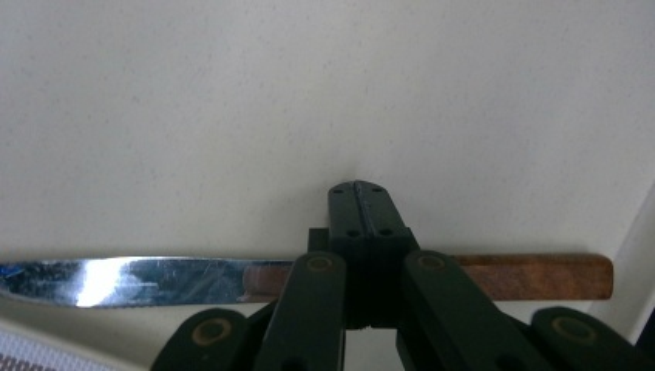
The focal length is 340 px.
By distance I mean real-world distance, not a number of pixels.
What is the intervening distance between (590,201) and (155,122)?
0.573ft

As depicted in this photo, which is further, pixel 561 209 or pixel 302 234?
pixel 561 209

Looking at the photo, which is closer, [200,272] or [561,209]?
[200,272]

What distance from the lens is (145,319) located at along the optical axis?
4.42 inches

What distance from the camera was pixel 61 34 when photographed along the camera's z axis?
113 mm

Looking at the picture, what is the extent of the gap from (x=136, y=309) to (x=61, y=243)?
40 mm

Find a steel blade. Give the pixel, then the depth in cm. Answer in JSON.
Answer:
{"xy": [122, 280], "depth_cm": 12.2}

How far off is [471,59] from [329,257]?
98mm

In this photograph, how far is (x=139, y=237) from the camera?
125 mm

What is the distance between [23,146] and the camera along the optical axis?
0.117 m

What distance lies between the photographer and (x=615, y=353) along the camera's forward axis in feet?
0.171

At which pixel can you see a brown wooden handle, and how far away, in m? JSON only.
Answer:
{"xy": [533, 277], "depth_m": 0.119}

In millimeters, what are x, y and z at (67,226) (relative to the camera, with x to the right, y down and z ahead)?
(-95, 15, 122)

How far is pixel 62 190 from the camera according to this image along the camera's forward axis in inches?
4.74

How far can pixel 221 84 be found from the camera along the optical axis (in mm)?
120

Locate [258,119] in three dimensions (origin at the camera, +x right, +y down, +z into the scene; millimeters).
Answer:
(-25, -24, 124)

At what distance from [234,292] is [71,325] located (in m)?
0.072

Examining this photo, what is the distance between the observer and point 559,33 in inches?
4.97
